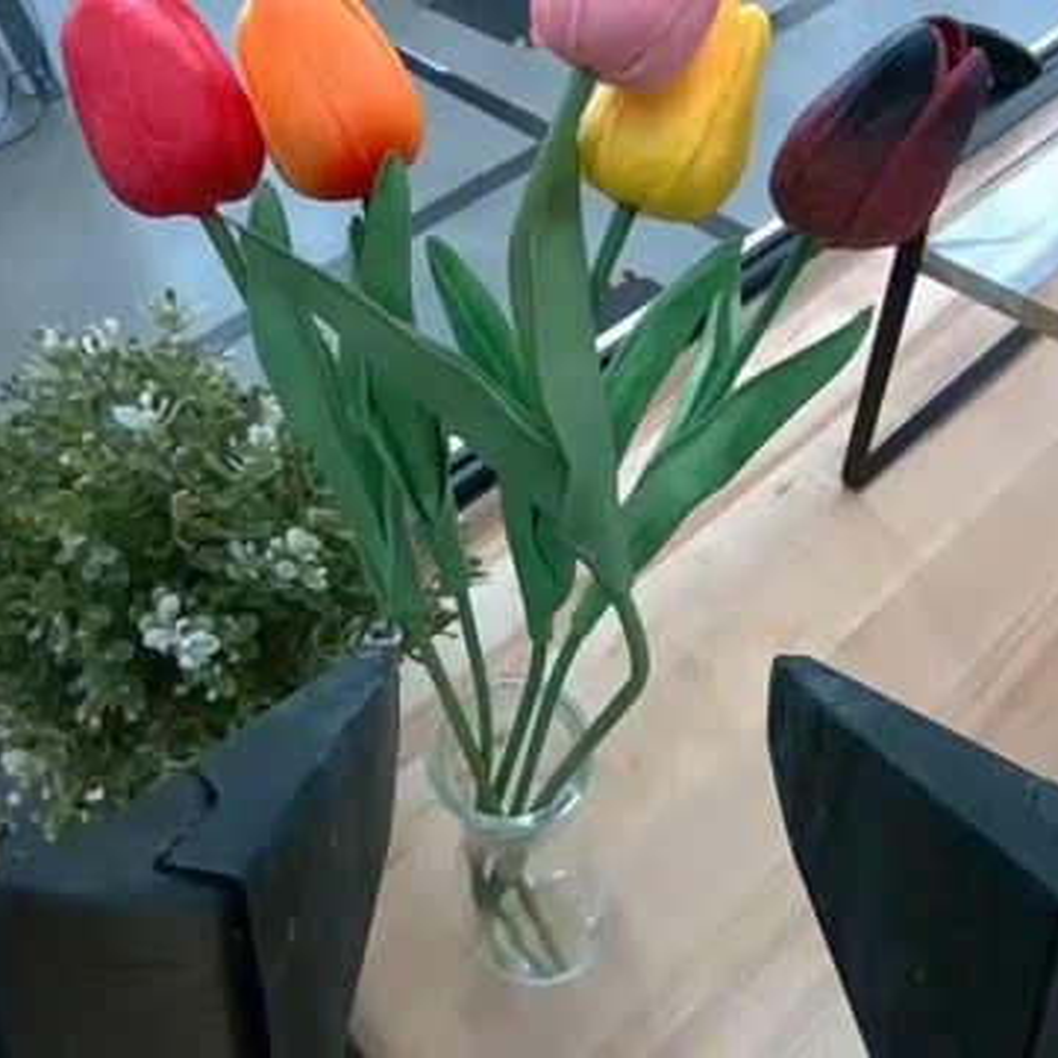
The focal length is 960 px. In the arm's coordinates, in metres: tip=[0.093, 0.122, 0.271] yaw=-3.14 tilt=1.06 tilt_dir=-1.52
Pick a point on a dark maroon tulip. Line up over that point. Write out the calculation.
Dark maroon tulip: pixel (868, 157)
Going straight down, the gripper lands: below the image
Error right in the image ≈ 0.059 m
Error up in the image ≈ 0.117 m
Image right, in the arm's axes = (cos(yaw), sin(yaw)) = (cos(-3.14), sin(-3.14)) = (-1.000, -0.002)
Image up, in the arm's axes = (-sin(yaw), cos(yaw)) = (0.002, -1.000)
Move = error right * image right + error up * image up = 0.059 * (-1.000, -0.002) + 0.117 * (0.002, -1.000) = (-0.059, -0.117) m
New position = tip + move = (0.093, 0.122) + (-0.059, -0.117) = (0.034, 0.005) m
Length of the move = sqrt((-0.059)^2 + (-0.117)^2) = 0.131 m
Lined up before moving (within 0.02 m)? 0.131 >= 0.02, so no
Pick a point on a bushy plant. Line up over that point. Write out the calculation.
Bushy plant: pixel (130, 592)
Going straight down, the gripper lands: below the image
Error right in the image ≈ -0.129 m
Error up in the image ≈ 0.107 m
Image right, in the arm's axes = (cos(yaw), sin(yaw)) = (cos(-3.14), sin(-3.14)) = (-1.000, -0.002)
Image up, in the arm's axes = (-sin(yaw), cos(yaw)) = (0.002, -1.000)
Move = error right * image right + error up * image up = -0.129 * (-1.000, -0.002) + 0.107 * (0.002, -1.000) = (0.129, -0.107) m
New position = tip + move = (0.093, 0.122) + (0.129, -0.107) = (0.222, 0.015) m
Length of the move = sqrt(0.129^2 + (-0.107)^2) = 0.168 m
Lined up before moving (within 0.02 m)? 0.168 >= 0.02, so no
